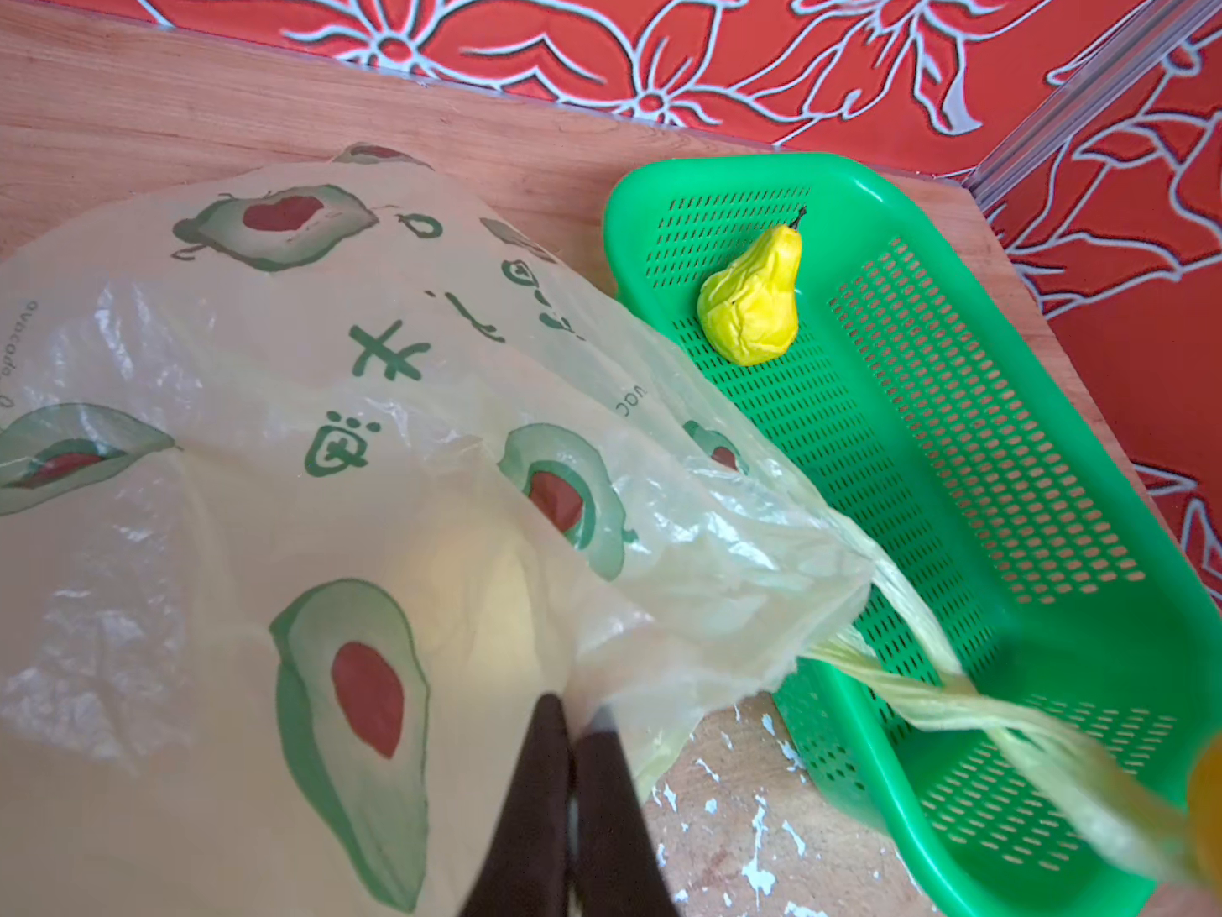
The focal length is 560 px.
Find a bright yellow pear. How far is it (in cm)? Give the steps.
Pixel: (747, 296)
Endpoints: (702, 287), (794, 291)
Apparent size = sqrt((794 - 702)^2 + (291 - 287)^2) = 92 px
Physical size: about 6.0 cm
Depth = focal length * physical size / apparent size = 560 * 6.0 / 92 = 36.5 cm
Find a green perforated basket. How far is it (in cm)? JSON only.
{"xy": [910, 401], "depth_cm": 41.8}
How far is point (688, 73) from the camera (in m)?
0.508
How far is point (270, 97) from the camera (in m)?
0.390
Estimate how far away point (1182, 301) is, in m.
0.535
